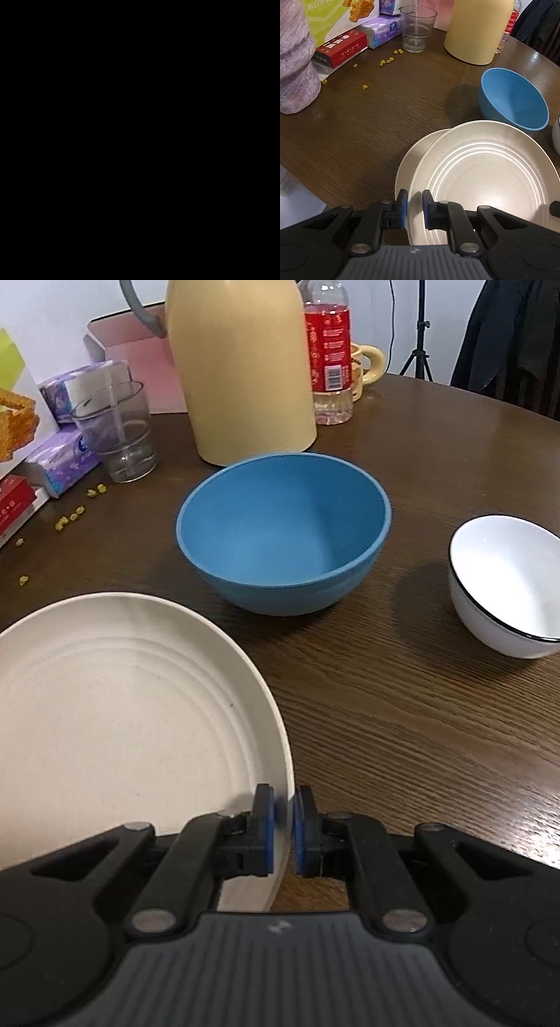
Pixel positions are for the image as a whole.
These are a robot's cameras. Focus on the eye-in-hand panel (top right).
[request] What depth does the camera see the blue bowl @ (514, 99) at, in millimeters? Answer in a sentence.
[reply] The blue bowl @ (514, 99) lies at roughly 359 mm from the camera.
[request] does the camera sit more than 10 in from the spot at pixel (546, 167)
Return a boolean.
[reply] False
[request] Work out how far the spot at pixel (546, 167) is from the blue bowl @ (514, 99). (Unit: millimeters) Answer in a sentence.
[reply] As the crow flies, the spot at pixel (546, 167) to the blue bowl @ (514, 99) is 209 mm.
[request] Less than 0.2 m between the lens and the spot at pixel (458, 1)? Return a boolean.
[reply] False
